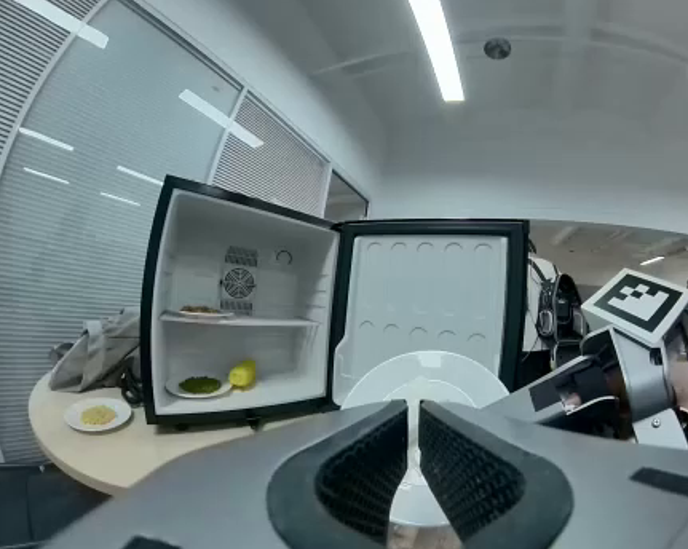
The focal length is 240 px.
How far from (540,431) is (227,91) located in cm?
211.2

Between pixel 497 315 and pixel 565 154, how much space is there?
287.9 cm

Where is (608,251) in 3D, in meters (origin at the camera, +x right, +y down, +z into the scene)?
(3.625, -0.361, 2.067)

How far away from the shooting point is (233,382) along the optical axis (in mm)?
540

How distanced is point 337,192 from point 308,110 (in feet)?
3.377

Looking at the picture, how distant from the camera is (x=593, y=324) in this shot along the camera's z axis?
112mm

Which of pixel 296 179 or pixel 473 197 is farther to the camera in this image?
pixel 473 197

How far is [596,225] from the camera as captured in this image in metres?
1.619

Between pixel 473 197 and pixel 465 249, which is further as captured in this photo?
pixel 473 197

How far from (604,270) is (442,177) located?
2722 mm

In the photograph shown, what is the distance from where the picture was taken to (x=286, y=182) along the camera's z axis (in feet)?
6.649

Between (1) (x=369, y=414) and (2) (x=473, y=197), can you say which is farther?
(2) (x=473, y=197)

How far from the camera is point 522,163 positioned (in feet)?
6.765

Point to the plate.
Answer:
[434, 379]

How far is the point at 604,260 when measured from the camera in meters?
2.125

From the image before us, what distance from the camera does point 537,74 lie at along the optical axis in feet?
4.664

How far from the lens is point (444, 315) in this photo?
0.440 m

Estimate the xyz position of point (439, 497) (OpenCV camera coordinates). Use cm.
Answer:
(3.5, 9.9, 7.7)
